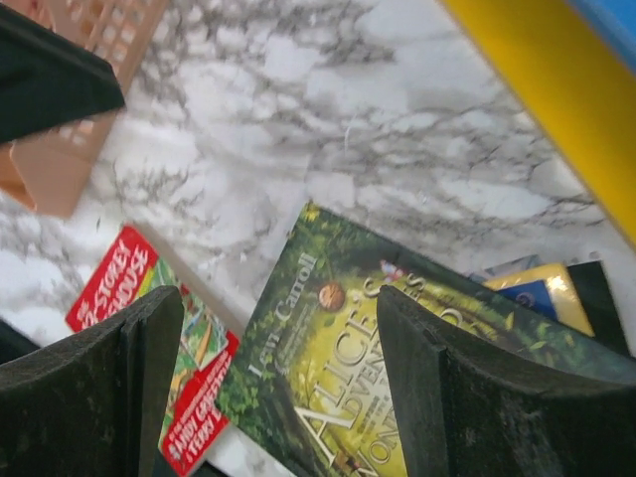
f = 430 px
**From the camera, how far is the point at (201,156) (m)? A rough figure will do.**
Its depth is about 0.41 m.

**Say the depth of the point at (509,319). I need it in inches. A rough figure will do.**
The point at (509,319) sits about 9 in away.

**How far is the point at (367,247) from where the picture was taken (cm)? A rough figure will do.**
The depth is 25 cm.

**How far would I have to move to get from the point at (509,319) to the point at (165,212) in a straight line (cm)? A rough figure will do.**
approx 32 cm

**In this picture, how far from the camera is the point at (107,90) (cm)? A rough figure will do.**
Close to 18 cm.

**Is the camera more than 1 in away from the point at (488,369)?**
yep

